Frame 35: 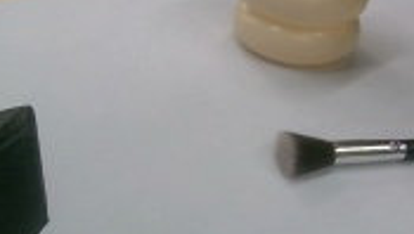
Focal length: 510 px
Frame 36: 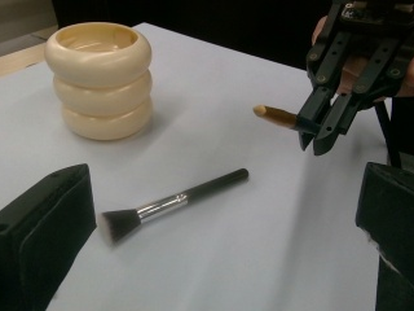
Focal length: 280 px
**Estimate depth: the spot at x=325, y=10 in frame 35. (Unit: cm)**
35.1 centimetres

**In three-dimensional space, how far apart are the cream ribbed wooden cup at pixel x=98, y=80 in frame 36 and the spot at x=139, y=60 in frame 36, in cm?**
4.3 centimetres

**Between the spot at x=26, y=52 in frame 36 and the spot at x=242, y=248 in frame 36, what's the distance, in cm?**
49.6 centimetres

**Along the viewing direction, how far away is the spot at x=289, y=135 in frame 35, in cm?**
27.9 centimetres

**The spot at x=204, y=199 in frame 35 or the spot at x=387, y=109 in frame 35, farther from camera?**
The spot at x=387, y=109 in frame 35

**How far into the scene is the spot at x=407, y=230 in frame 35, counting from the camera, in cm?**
25.2 centimetres

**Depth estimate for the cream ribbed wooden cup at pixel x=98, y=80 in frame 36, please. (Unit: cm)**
25.1 centimetres

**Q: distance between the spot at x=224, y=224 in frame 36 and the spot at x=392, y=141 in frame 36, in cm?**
25.3 centimetres

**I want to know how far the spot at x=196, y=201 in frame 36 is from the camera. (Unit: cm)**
26.0 centimetres

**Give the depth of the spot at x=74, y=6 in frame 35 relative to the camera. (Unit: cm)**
44.6 centimetres

